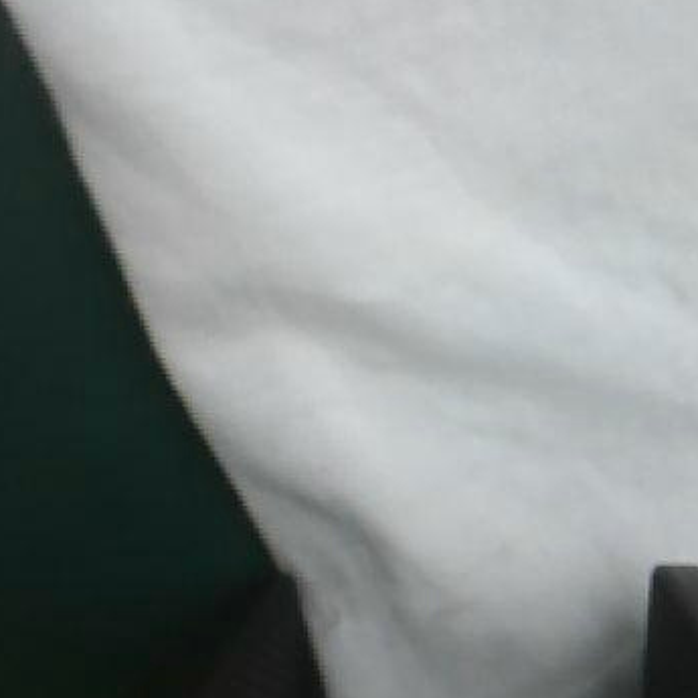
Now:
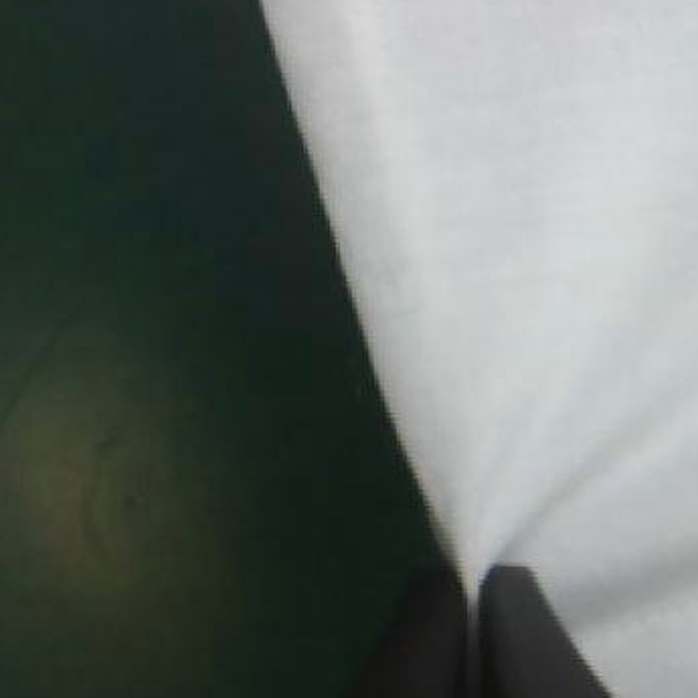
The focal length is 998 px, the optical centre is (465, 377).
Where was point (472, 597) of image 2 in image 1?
on the gripper
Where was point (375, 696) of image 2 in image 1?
on the gripper
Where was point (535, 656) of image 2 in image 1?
on the gripper
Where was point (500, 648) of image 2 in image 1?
on the gripper
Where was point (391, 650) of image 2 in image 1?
on the gripper
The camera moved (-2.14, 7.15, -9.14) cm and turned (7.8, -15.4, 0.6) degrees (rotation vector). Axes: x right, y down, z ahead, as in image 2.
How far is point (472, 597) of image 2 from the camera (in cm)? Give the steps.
Match in image 1: it moves with the camera, so can't triangulate
Depth by eye ≈ 10.7 cm
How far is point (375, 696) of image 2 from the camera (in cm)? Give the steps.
Match in image 1: it moves with the camera, so can't triangulate
Depth by eye ≈ 8.7 cm
